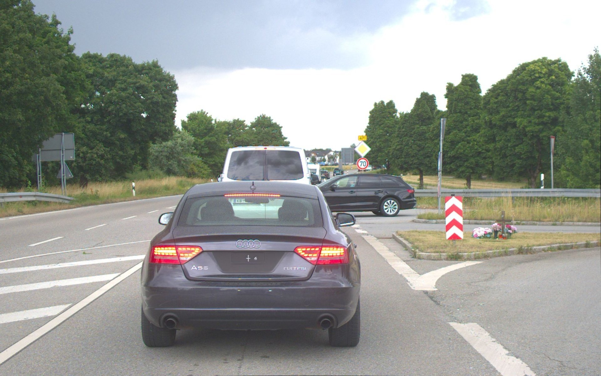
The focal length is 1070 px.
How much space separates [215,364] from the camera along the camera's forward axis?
8.44 m

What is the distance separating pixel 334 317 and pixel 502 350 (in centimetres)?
185

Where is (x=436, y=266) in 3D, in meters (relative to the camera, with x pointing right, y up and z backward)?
(2.15, -1.28, -16.78)

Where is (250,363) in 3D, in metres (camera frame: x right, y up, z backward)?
(-0.37, -1.39, -8.39)

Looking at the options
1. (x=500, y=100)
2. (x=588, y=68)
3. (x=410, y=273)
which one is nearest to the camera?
(x=410, y=273)

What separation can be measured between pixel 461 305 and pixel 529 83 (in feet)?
201

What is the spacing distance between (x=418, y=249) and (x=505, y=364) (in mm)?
10791

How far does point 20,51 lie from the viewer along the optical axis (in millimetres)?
42349

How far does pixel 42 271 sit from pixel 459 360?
8.77m

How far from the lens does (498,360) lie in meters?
8.64

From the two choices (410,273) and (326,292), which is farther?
(410,273)

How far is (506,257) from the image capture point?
1838cm

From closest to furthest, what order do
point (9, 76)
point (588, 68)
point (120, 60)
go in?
point (9, 76) → point (588, 68) → point (120, 60)

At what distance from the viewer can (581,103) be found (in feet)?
208

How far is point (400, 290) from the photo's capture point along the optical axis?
13.5 metres

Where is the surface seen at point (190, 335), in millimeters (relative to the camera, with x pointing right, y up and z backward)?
(-839, -1158, -8303)

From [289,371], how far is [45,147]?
40435 millimetres

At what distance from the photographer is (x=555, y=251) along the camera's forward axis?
1972 centimetres

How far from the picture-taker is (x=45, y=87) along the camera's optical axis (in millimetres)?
44246

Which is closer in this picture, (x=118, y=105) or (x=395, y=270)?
(x=395, y=270)

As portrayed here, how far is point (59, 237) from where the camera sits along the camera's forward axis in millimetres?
23739

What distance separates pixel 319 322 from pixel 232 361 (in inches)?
33.7

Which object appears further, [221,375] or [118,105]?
[118,105]
